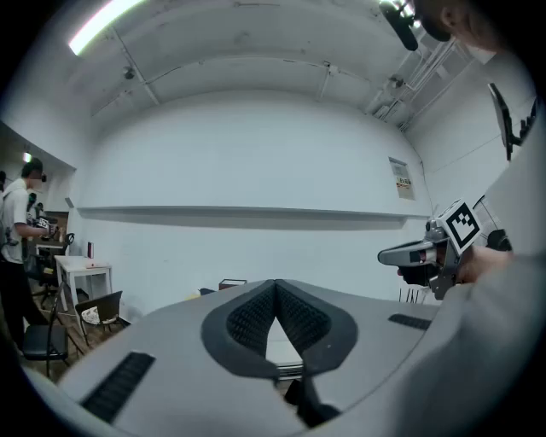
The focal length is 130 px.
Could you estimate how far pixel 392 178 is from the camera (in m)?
1.214

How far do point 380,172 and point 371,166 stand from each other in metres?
0.139

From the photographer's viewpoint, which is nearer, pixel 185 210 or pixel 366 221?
pixel 185 210

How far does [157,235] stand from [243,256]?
898 millimetres

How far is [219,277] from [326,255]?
38.59 inches

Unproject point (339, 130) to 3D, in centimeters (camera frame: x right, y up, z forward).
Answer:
(75.4, 102.0, 122.6)

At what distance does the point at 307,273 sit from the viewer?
1.089 metres

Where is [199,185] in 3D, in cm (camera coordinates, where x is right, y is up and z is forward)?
(-62.0, 27.0, 95.9)

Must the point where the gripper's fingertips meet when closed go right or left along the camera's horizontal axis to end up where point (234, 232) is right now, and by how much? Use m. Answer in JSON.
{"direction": "left", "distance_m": 0.358}

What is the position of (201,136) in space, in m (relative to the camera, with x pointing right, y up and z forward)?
(-0.709, 0.794, 1.038)

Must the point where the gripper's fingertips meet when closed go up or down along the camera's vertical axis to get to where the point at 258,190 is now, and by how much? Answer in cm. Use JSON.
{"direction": "up", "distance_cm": 27.1}

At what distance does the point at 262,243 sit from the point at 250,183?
0.511 metres

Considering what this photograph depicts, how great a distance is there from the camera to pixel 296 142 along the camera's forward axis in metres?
1.117

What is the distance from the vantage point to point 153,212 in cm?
103.2

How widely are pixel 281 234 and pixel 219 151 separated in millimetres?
923

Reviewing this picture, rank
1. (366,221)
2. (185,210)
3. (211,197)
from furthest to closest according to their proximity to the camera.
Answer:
(366,221) > (185,210) > (211,197)

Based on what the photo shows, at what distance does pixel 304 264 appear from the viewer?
1.101m

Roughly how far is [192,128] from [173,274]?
1.464 m

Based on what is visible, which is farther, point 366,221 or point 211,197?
point 366,221

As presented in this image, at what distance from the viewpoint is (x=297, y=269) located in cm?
108.8

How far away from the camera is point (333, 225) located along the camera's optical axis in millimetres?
1189

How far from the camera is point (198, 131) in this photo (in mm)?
1047

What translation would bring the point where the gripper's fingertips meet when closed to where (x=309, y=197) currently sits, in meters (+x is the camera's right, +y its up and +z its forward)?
(0.277, 0.224, 0.923)

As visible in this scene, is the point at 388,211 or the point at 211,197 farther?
the point at 388,211

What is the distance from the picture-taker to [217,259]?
3.402 feet

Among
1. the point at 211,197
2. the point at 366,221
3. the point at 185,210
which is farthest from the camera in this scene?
the point at 366,221

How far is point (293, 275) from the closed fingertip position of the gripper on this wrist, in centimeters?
107.6
